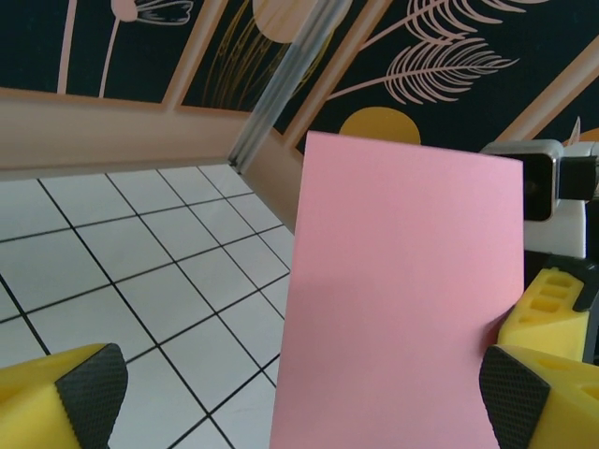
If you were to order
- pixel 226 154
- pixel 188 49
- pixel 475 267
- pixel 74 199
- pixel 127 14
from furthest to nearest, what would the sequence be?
pixel 226 154
pixel 188 49
pixel 74 199
pixel 127 14
pixel 475 267

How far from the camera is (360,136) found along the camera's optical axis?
2.522 feet

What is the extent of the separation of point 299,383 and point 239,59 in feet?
2.19

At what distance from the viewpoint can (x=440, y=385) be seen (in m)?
0.15

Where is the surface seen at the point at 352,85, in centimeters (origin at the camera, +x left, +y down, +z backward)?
(-11.2, -28.9, -75.6)

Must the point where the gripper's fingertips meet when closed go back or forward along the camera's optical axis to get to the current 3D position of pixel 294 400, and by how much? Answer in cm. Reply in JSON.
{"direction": "forward", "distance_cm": 5.1}

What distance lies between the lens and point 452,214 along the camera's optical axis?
0.485 feet

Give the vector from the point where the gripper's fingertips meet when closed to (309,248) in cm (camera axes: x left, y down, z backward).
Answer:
(-0.3, -2.6, -4.5)

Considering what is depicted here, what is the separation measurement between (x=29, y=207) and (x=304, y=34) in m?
0.59

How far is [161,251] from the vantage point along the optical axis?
549 millimetres

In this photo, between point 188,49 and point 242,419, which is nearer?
point 242,419

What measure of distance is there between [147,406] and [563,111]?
71.7 centimetres

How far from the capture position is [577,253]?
0.694ft

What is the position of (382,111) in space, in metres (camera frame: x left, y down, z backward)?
(-0.168, -0.229, -0.735)

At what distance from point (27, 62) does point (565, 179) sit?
552 millimetres

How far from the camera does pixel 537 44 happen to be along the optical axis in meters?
0.58

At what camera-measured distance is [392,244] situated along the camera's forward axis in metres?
0.14

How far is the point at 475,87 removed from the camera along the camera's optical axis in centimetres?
64.0

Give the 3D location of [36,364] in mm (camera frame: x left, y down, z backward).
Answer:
(55, 29, -78)

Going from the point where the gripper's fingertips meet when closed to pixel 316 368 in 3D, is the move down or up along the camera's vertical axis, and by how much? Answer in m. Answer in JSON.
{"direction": "down", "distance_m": 0.021}

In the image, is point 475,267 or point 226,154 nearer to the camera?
point 475,267

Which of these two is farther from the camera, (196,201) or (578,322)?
(196,201)

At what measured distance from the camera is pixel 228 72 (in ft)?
2.28

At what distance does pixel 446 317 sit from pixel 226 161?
2.580 feet

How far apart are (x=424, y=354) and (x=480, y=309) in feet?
0.10

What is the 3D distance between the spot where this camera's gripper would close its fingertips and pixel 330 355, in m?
0.05

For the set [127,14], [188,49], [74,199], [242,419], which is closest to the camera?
[242,419]
